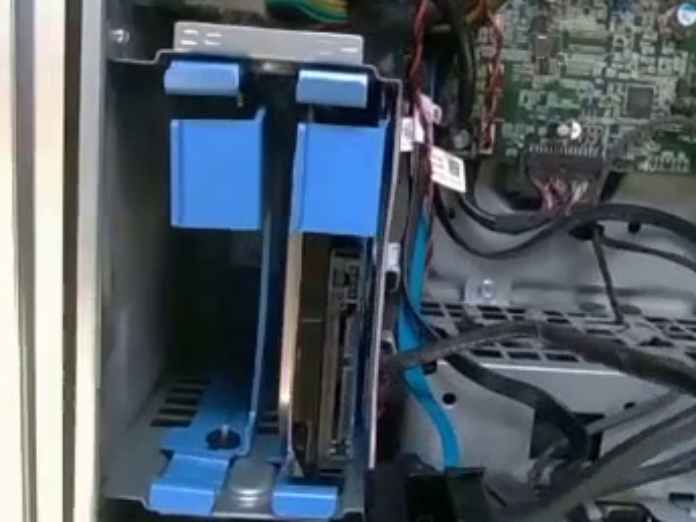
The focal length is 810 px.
<question>From this vantage point, how far off is the spot at (330, 326)?
1: 12cm
2: 20cm</question>
<answer>2: 20cm</answer>
<question>farther from camera: the spot at (201, 270) or the spot at (308, 280)?
1: the spot at (308, 280)
2: the spot at (201, 270)</question>
<answer>2: the spot at (201, 270)</answer>
<question>Tell me how far it is between the spot at (672, 326) and the spot at (201, 270).
1: 20cm
2: 13cm
3: 9cm</question>
<answer>1: 20cm</answer>
<question>How far does the spot at (195, 268) lie from the point of view of this shot?
1: 16cm
2: 32cm
3: 8cm</question>
<answer>2: 32cm</answer>
<question>Of the spot at (672, 326) and the spot at (272, 17), which has the smaller depth?
1: the spot at (272, 17)
2: the spot at (672, 326)</question>
<answer>1: the spot at (272, 17)</answer>
<question>Can you tell how far the spot at (579, 142) is from the camera?
1: 33cm
2: 16cm</question>
<answer>1: 33cm</answer>
